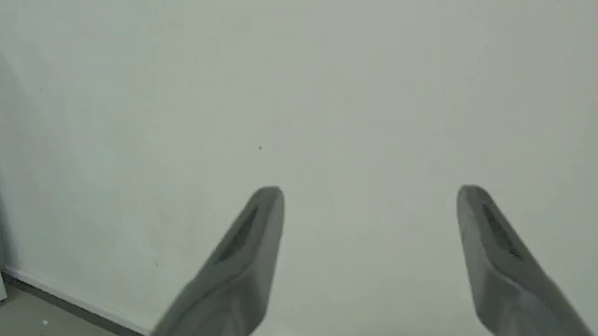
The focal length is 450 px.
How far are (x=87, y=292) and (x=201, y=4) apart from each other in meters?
0.858

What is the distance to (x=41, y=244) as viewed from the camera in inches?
52.66

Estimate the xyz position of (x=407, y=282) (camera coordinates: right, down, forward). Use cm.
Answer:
(17.1, 18.2, 71.0)

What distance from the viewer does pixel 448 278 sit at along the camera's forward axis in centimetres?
66.5

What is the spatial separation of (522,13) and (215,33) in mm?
488

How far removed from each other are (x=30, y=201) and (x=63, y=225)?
0.452ft

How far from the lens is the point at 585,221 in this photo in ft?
1.712

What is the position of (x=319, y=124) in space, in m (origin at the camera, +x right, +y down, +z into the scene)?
(0.032, -0.068, 0.708)

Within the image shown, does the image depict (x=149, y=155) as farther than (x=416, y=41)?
Yes

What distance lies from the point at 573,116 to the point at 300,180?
17.01 inches

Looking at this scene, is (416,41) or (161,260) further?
(161,260)

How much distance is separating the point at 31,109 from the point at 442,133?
985 mm

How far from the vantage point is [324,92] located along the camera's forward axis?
68.5 centimetres

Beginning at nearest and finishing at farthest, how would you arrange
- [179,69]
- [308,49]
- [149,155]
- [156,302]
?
[308,49], [179,69], [149,155], [156,302]

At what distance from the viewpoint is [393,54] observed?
602 mm

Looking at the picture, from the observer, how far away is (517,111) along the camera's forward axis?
1.738 ft

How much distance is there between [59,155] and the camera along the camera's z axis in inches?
45.02

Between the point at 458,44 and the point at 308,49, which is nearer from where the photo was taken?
the point at 458,44

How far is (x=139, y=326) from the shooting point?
1.179 metres

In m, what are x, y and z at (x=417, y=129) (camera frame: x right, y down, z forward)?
(0.165, -0.053, 0.618)

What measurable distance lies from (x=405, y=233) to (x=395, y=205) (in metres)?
0.047

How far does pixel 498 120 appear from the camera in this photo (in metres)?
0.548

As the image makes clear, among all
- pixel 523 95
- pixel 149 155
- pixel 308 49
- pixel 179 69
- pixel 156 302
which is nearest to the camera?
pixel 523 95
